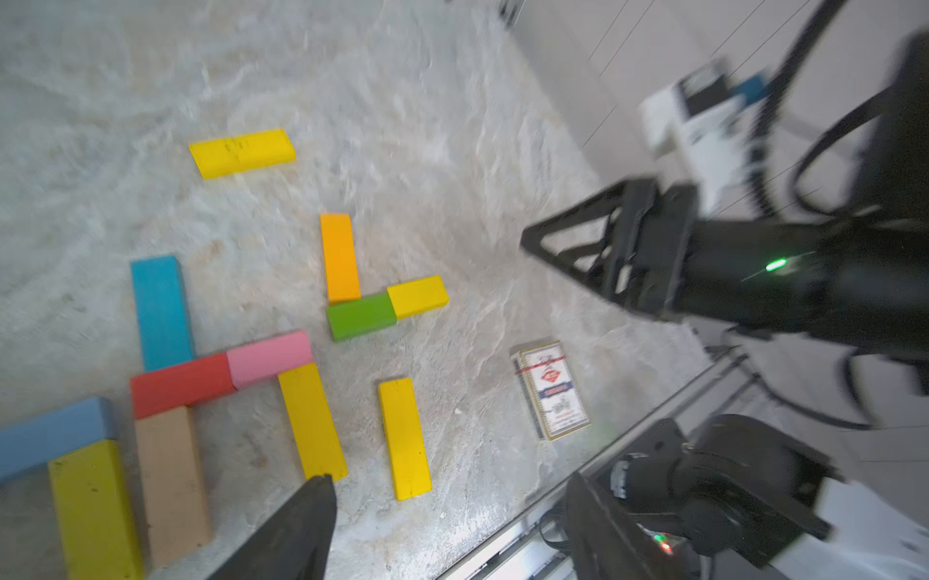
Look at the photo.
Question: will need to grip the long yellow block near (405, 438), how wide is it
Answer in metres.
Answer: 0.031 metres

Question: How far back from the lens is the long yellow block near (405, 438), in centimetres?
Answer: The camera is 28.6 centimetres from the long yellow block near (405, 438).

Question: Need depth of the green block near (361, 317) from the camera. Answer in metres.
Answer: It's about 0.309 metres away.

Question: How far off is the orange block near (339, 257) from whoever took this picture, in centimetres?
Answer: The orange block near (339, 257) sits about 32.3 centimetres away.

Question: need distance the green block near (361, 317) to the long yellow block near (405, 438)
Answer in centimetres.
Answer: They're about 11.1 centimetres apart.

